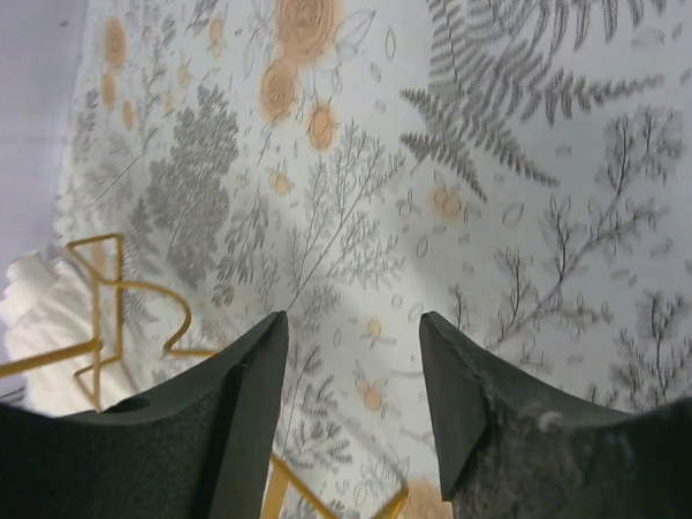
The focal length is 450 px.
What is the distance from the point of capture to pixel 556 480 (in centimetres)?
5.5

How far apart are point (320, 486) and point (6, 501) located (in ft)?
0.936

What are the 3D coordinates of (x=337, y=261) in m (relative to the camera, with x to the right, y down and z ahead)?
(-0.004, 0.001, 0.244)

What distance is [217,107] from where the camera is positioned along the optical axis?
0.290 m

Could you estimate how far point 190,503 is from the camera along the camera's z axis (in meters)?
0.068

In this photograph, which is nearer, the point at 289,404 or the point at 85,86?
the point at 289,404

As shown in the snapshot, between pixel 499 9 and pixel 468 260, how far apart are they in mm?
97

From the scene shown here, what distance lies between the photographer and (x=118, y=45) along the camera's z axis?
362 millimetres

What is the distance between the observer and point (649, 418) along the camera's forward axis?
0.039 metres

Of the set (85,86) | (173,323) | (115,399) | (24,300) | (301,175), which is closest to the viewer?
(301,175)

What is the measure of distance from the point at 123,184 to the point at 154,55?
0.125 meters

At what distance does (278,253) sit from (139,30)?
0.684ft

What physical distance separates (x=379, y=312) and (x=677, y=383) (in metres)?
0.127

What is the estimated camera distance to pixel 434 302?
20.7 cm

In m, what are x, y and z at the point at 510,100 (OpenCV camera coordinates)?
(0.062, -0.060, 0.168)

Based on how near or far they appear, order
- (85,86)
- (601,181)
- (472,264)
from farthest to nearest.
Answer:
(85,86) > (472,264) > (601,181)

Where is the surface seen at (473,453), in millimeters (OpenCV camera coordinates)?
(25, 37, 85)

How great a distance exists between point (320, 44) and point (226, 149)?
10.0cm

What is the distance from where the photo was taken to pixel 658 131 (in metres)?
0.139

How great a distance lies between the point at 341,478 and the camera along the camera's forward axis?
0.277 m

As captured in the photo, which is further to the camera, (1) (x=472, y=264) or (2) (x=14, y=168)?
(2) (x=14, y=168)

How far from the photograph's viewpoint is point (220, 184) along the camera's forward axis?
0.303 meters

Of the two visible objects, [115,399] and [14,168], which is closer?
[115,399]
